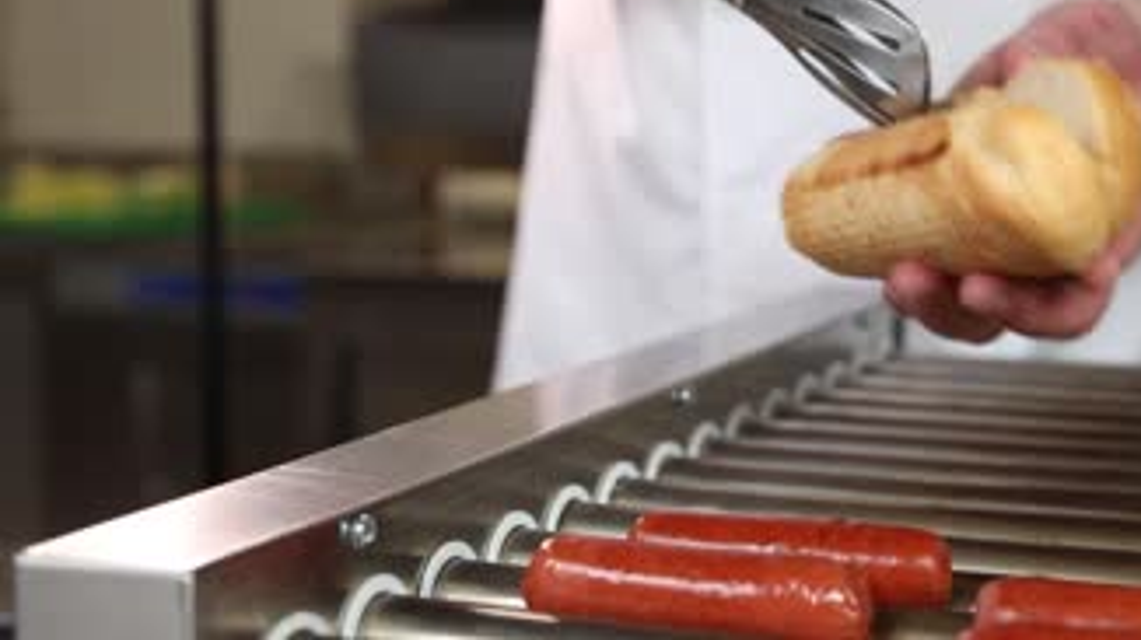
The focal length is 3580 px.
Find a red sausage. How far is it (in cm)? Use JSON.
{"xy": [824, 536], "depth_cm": 116.2}
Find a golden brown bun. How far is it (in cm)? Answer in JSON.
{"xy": [981, 180], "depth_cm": 124.3}
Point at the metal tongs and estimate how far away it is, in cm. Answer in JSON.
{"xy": [792, 5], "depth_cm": 135.1}
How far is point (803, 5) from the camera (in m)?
1.349
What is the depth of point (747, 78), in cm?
175.7
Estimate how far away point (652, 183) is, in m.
1.805
